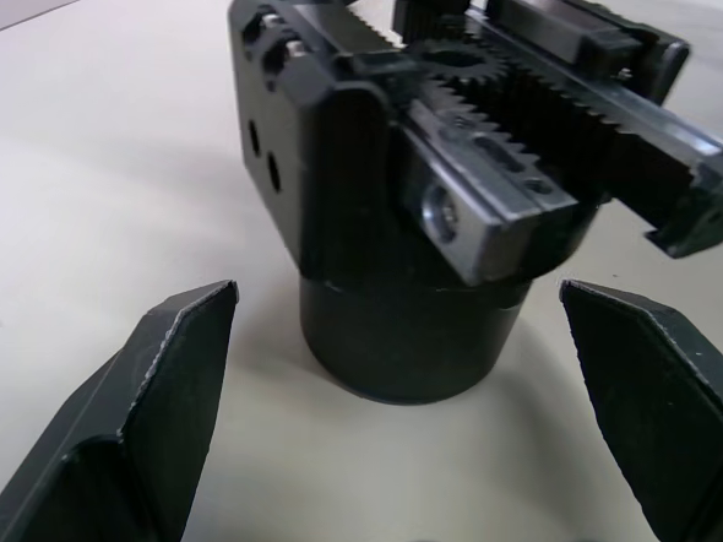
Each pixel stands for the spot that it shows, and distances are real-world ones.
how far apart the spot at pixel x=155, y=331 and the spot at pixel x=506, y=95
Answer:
6.0 cm
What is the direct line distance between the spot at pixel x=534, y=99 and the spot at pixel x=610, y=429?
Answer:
5.6 cm
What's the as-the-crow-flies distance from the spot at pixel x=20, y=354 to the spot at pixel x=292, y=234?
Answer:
7.0 cm
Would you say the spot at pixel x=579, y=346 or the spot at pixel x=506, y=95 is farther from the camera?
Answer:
the spot at pixel x=579, y=346
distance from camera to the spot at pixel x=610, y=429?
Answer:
8.2 cm
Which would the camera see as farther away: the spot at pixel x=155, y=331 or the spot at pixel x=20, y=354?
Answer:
the spot at pixel x=20, y=354
